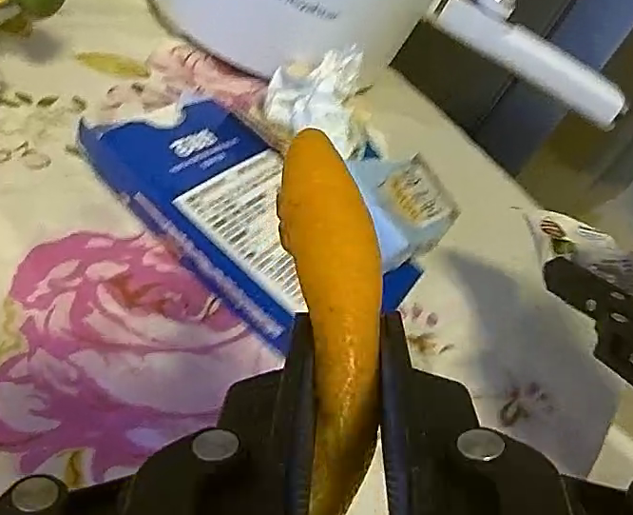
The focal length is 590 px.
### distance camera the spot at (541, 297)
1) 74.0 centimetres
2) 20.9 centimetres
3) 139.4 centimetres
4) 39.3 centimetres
4

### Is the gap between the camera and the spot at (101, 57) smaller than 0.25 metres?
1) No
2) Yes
1

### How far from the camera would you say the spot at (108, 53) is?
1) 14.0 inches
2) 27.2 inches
1

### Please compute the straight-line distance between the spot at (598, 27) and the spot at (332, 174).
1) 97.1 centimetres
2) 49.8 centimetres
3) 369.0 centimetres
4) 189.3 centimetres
2

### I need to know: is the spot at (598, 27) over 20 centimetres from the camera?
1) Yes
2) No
1

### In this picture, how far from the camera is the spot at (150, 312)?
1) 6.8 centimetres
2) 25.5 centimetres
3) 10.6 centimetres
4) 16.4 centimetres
2

